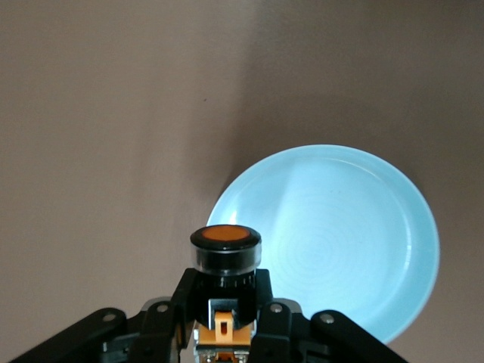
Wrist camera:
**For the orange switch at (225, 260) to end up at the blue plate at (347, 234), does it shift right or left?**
right

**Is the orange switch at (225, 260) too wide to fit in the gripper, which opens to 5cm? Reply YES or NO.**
NO

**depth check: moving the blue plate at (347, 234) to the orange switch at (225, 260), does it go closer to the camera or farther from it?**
closer

